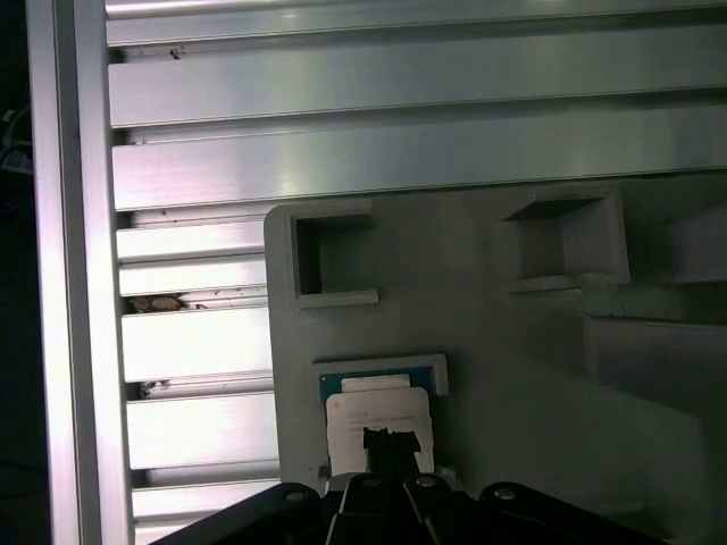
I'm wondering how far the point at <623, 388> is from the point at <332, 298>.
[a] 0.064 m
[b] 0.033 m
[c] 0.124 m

[c] 0.124 m

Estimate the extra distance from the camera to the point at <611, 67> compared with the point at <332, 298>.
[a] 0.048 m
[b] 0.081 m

[a] 0.048 m

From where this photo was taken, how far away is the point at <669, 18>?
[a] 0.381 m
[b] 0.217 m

[b] 0.217 m

